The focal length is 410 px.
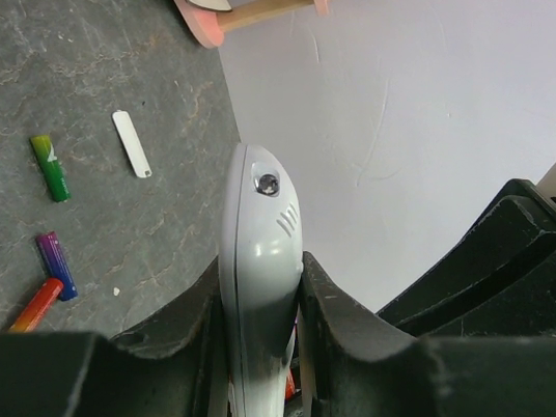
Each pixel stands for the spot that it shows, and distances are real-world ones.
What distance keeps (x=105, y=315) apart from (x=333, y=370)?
0.870ft

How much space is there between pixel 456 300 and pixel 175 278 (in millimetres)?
299

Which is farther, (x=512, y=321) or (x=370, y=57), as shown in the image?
(x=370, y=57)

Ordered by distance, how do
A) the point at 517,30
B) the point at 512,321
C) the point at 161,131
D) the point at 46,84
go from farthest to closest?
the point at 517,30
the point at 161,131
the point at 46,84
the point at 512,321

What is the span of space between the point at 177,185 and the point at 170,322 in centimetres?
37.2

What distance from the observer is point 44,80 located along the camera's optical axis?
0.272 m

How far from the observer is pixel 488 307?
14.6 centimetres

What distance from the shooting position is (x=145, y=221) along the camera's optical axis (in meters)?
0.365

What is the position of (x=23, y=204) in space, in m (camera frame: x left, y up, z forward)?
(0.150, 0.002, 0.235)

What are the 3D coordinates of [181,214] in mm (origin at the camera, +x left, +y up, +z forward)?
(105, -6, 438)

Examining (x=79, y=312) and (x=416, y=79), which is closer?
(x=79, y=312)

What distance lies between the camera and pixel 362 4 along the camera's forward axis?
68.9 cm

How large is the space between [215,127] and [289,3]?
21.0cm

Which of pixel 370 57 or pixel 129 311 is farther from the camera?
pixel 370 57

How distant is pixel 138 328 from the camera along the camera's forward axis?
0.271 ft

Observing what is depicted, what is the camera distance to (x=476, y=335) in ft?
0.476

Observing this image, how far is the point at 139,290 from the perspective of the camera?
1.097ft

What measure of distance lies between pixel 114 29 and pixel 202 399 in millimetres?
386

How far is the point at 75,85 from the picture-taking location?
0.995 feet

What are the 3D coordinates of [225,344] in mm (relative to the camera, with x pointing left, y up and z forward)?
(14, -36, 108)

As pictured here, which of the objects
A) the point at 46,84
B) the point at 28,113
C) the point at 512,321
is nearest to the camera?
the point at 512,321

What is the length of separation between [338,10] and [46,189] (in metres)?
0.603

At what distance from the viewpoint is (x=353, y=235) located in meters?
0.790
